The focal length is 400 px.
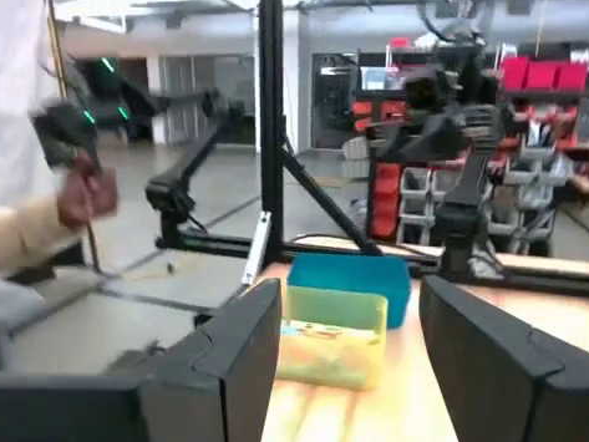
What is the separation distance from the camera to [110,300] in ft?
7.755

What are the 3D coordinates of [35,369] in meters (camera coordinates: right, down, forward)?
(-1.119, 0.642, 1.762)

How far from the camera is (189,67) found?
17.267ft

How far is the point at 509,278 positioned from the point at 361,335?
33.3cm

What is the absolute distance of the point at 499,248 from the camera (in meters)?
2.163

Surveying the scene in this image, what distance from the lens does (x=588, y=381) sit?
0.175 ft

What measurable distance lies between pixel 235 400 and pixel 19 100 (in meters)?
2.625

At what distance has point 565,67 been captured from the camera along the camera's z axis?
1.913m

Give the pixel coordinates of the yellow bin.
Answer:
[331,336]

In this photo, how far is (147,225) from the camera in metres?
3.646

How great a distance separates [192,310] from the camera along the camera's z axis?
2.248 m

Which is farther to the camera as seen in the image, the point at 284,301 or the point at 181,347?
the point at 284,301

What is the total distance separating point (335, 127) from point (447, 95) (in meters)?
4.808

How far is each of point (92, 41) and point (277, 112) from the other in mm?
5453

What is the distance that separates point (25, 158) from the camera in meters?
2.195

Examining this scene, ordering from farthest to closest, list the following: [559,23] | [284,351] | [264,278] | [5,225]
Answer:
1. [559,23]
2. [264,278]
3. [5,225]
4. [284,351]

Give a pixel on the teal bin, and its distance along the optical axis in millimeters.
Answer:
[351,274], 677 millimeters

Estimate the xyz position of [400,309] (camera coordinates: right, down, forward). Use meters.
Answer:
(0.155, 0.129, 0.582)

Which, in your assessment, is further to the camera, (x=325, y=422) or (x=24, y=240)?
(x=24, y=240)
